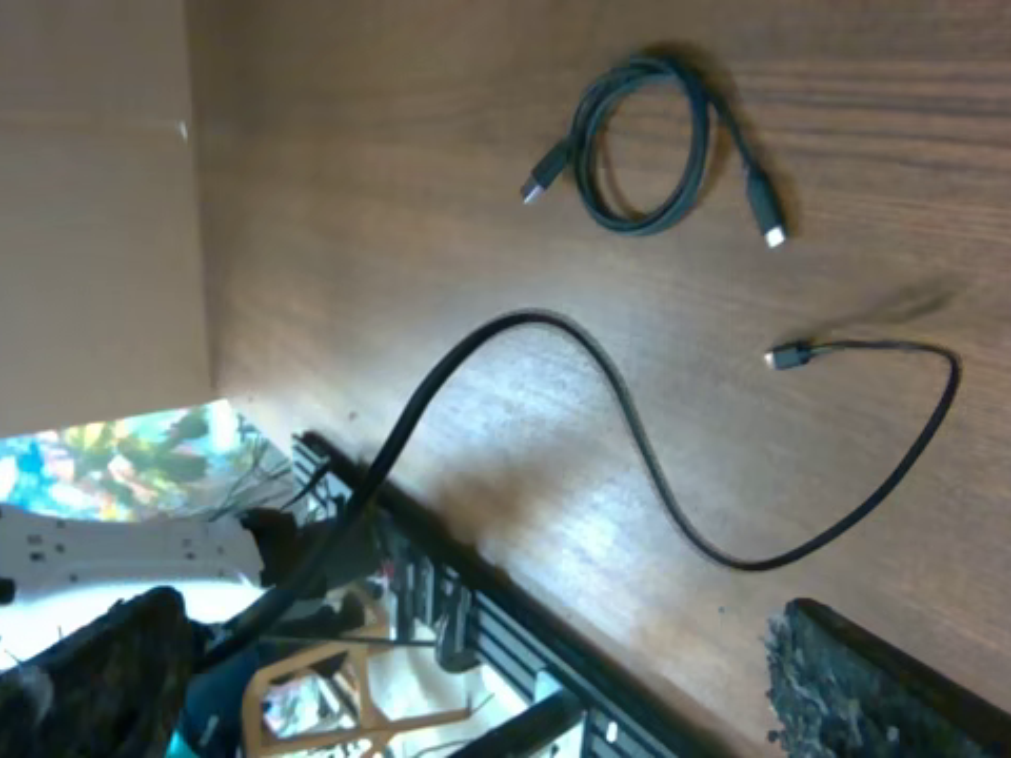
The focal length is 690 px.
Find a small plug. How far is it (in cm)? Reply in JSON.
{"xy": [552, 161], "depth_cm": 39.2}
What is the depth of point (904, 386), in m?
0.276
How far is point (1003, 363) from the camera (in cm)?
24.8
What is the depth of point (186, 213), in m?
0.961
